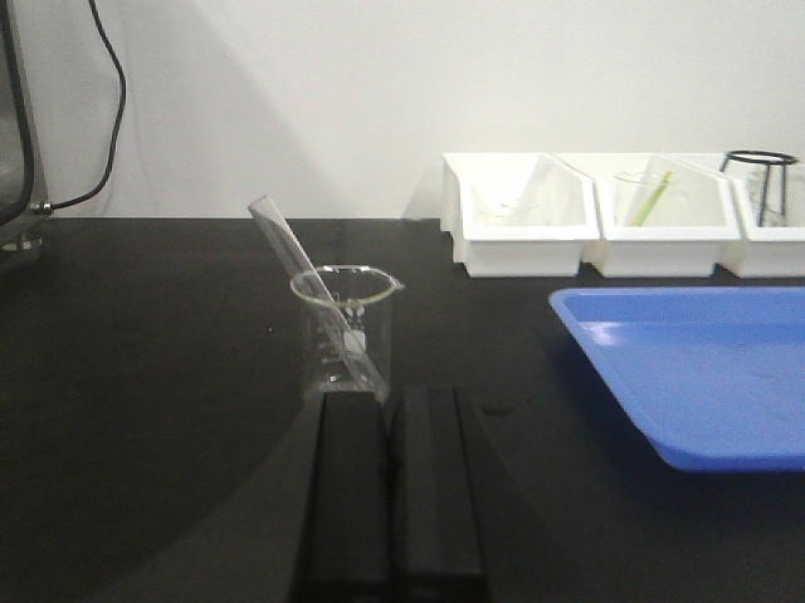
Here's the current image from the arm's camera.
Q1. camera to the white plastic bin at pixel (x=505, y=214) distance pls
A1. The white plastic bin at pixel (x=505, y=214) has a depth from the camera of 90.3cm.

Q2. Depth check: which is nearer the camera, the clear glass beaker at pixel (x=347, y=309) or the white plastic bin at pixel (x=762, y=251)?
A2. Between the clear glass beaker at pixel (x=347, y=309) and the white plastic bin at pixel (x=762, y=251), the lens is nearest to the clear glass beaker.

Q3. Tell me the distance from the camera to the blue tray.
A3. From the lens, the blue tray is about 51.5cm away.

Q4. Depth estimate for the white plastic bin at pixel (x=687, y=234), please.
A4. Seen from the camera, the white plastic bin at pixel (x=687, y=234) lies at a depth of 70.1cm.

